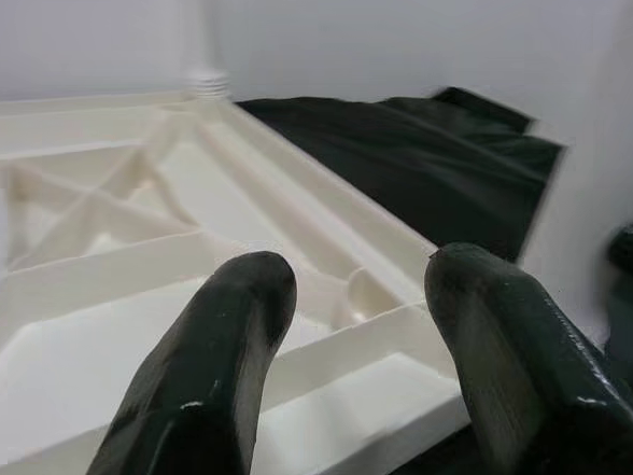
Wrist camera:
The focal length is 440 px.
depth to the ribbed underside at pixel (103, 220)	11.4 inches
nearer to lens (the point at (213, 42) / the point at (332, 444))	the point at (332, 444)
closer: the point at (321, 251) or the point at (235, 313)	the point at (235, 313)
